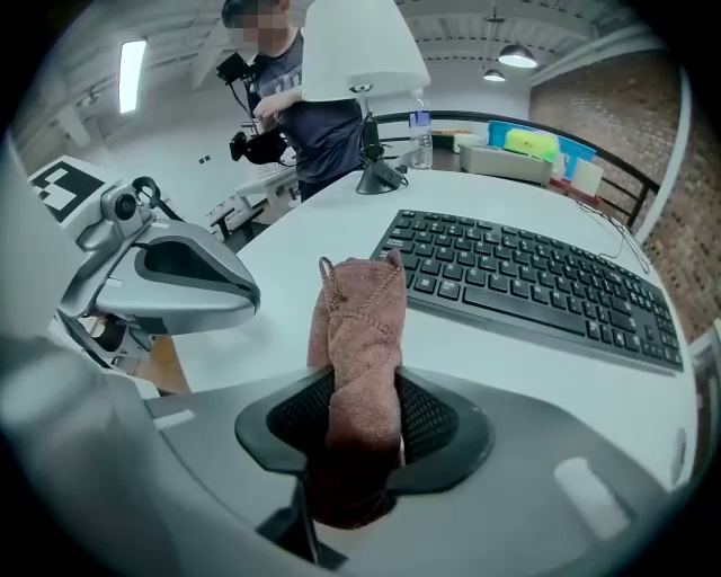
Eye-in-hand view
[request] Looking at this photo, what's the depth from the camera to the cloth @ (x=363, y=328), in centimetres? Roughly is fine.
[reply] around 11 centimetres
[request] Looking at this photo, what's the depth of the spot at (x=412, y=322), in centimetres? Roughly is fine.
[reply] around 13 centimetres
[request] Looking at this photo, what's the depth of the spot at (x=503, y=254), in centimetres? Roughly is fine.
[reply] around 13 centimetres
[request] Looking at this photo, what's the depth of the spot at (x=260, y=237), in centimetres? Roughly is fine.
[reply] around 29 centimetres
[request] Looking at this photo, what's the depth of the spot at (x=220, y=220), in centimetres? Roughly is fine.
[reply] around 106 centimetres
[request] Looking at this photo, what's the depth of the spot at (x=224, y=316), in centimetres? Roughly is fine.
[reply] around 8 centimetres
